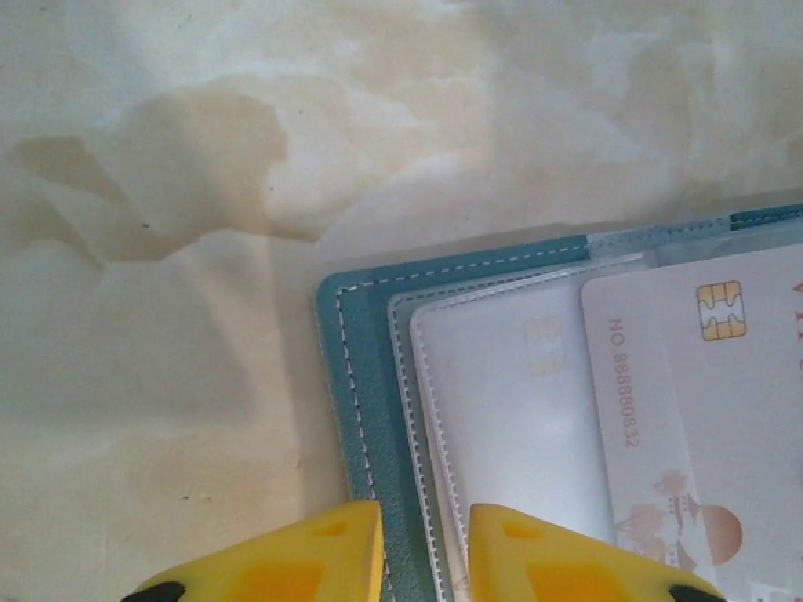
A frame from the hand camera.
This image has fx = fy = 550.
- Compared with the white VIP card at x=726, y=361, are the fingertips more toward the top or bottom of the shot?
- Bottom.
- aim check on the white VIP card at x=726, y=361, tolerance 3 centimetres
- No.
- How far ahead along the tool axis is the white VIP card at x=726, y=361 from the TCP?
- Roughly 3 centimetres.
